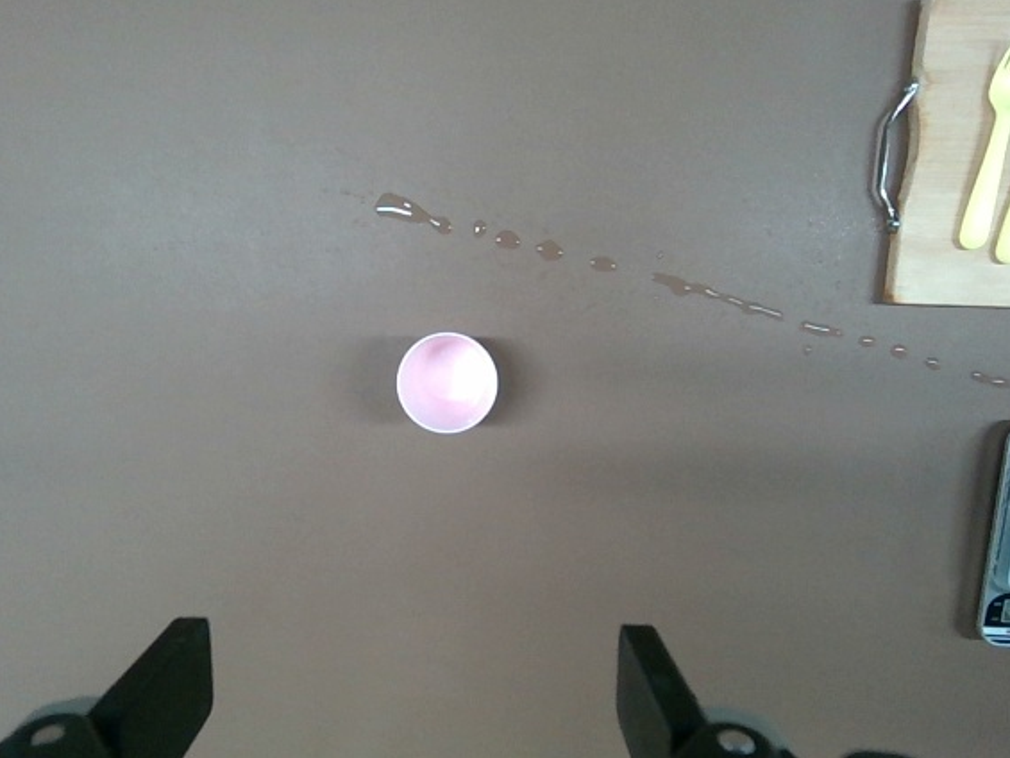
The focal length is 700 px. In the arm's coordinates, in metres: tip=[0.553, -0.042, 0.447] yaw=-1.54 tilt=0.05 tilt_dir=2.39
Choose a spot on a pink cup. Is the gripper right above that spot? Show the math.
Pink cup: at (449, 381)
Going straight down, the gripper lands at: (465, 413)
Error right in the picture ~ -0.014 m
Error up in the picture ~ 0.023 m
Picture right, in the arm's axes = (cos(yaw), sin(yaw)) = (cos(-1.54), sin(-1.54)) = (0.031, -1.000)
Picture up, in the arm's axes = (-sin(yaw), cos(yaw)) = (1.000, 0.031)
Move = error right * picture right + error up * picture up = -0.014 * (0.031, -1.000) + 0.023 * (1.000, 0.031) = (0.023, 0.015) m
Target = tip + move = (0.553, -0.042) + (0.023, 0.015) = (0.576, -0.027) m
Distance to move = sqrt(0.023**2 + 0.015**2) = 0.027 m
Lined up (within 0.02 m)? 0.027 >= 0.02, so no
